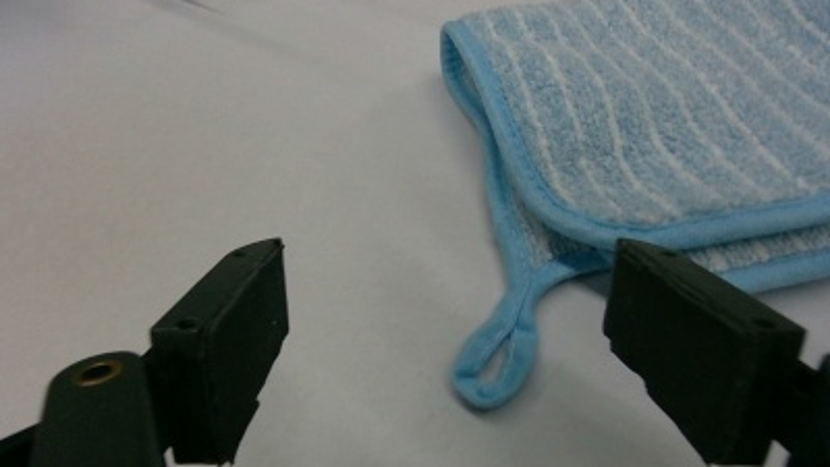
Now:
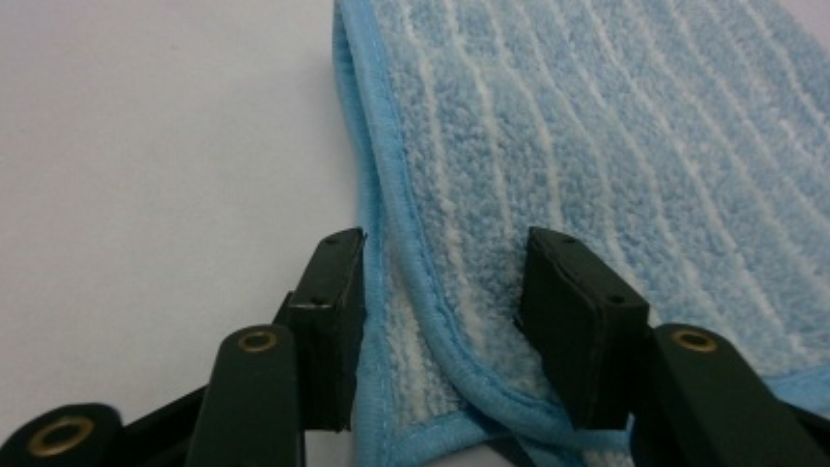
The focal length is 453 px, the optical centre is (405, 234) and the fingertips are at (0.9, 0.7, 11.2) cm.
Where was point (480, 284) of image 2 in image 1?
[564, 170]
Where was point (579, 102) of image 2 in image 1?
[621, 60]
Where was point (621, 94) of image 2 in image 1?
[653, 52]
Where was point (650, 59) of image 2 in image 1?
[673, 26]
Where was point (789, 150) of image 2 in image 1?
[795, 66]
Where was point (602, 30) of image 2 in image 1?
[633, 15]
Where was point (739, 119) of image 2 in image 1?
[749, 52]
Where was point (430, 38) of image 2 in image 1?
[509, 37]
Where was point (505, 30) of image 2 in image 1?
[560, 24]
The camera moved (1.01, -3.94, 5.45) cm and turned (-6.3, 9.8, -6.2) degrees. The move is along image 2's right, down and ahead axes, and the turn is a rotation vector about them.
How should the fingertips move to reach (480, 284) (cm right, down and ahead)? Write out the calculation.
Same point in image 1: (564, 170)
Lens distortion: small
Corrected for the turn = (564, 170) rotated by (6.3, -9.8, 6.2) degrees = (492, 135)
Parallax in y = 135 - 284 = -149 px
Pixels from centre = 135 - 234 = -99 px
Depth = (focal length · move down - pixels from centre · move ahead) / parallax = (453 · (-3.94) - (-99) · 5.45) / (-149) = (-1784.82 - (-539.55)) / (-149) = -1245.27 / (-149) = 8.4 cm
Right of the camera = (x - centre x) · depth / focal length = (480 - 405) · 8.4 / 453 = 1.4 cm
Down from the camera = (y - centre y) · depth / focal length = (284 - 234) · 8.4 / 453 = 0.9 cm
From the fingertips = (right, down, depth) - fingertips = (1.4, 0.9, 8.4) - (0.9, 0.7, 11.2) = (0.5, 0.2, -2.8) cm
Between the fingers? maybe
